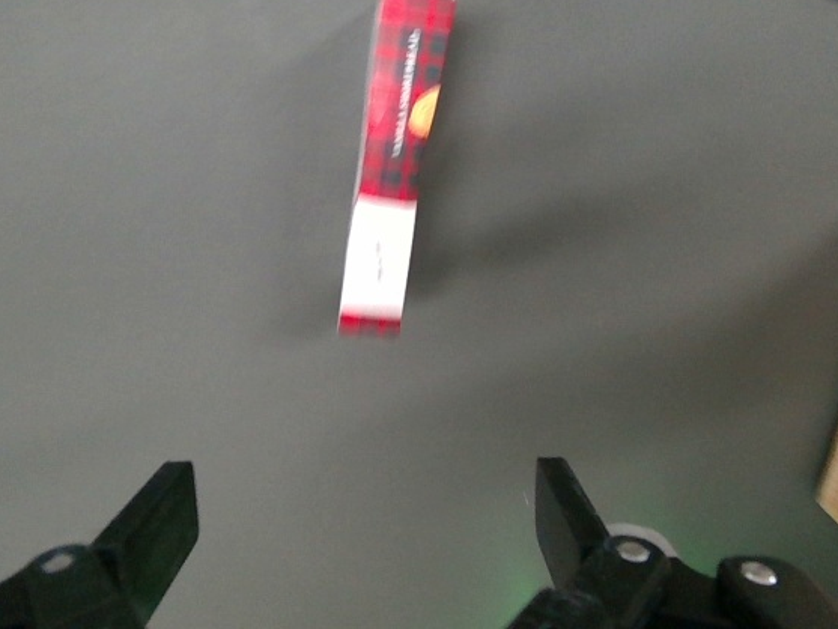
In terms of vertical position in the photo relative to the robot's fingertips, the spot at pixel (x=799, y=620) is further down.
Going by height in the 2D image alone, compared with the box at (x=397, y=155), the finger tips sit lower.
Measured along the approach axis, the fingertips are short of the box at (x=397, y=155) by 20.0 cm.
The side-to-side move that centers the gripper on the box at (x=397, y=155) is 0.9 cm right.
